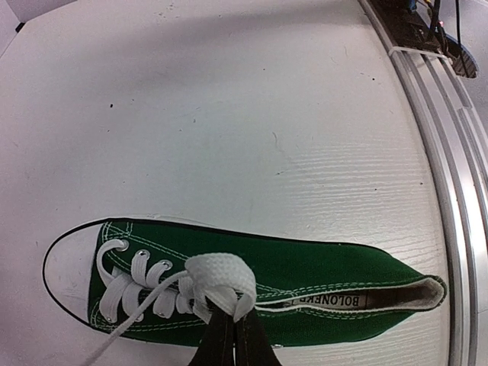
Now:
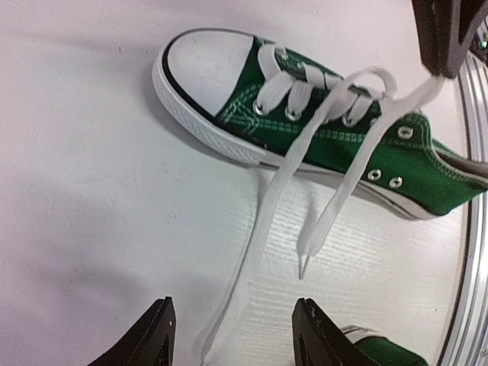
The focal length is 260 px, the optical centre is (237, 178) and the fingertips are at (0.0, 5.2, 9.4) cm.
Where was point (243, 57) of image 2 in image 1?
[89, 266]
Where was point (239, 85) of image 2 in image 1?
[91, 297]
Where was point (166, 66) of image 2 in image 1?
[47, 287]
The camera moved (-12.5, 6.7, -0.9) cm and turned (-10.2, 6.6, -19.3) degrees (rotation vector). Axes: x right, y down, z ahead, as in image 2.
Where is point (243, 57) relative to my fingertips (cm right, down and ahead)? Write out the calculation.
Same point in image 1: (89, 266)
Lens distortion: too large to triangulate
Estimated depth: about 14.4 cm
Right of the camera: about 0.4 cm
Down from the camera: about -7.2 cm
Offset = (right, down, depth) - fingertips = (0.4, -7.2, 14.4) - (0.0, 5.2, 9.4) = (0.4, -12.4, 5.0) cm
Between the fingers? no
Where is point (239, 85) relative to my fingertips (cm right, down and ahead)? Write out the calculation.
Same point in image 1: (91, 297)
Lens distortion: too large to triangulate
Estimated depth: about 13.9 cm
Right of the camera: about 0.1 cm
Down from the camera: about -5.2 cm
Offset = (right, down, depth) - fingertips = (0.1, -5.2, 13.9) - (0.0, 5.2, 9.4) = (0.1, -10.4, 4.5) cm
Between the fingers? no
